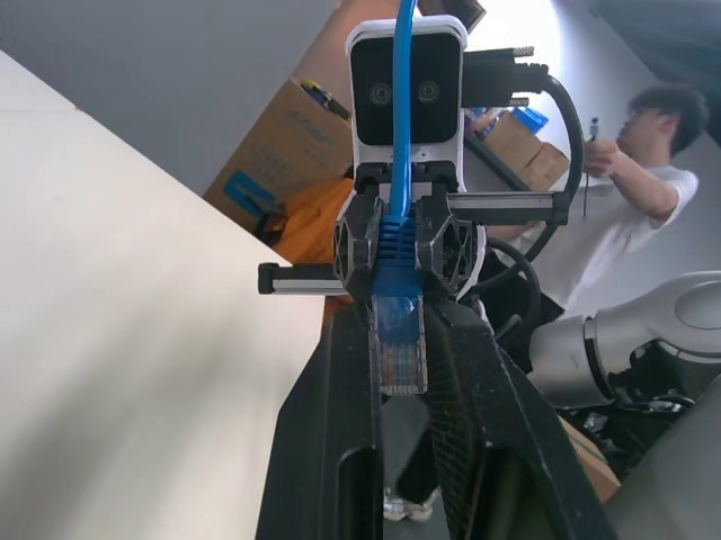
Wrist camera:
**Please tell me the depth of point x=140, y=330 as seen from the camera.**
approx. 0.314m

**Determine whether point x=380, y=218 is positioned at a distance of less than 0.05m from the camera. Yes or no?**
no

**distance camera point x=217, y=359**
approx. 0.349m

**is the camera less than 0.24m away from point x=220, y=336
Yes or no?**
no

